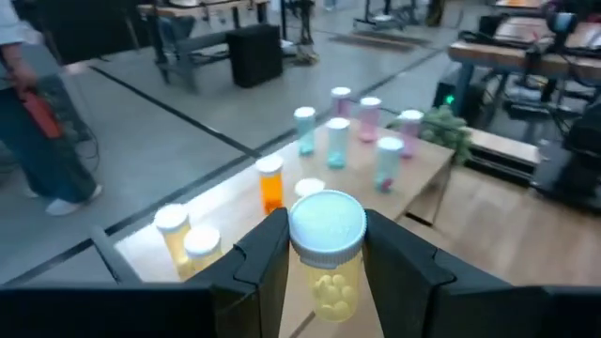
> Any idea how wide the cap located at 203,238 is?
Roughly 26 mm.
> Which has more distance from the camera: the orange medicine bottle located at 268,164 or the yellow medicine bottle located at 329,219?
Looks like the orange medicine bottle.
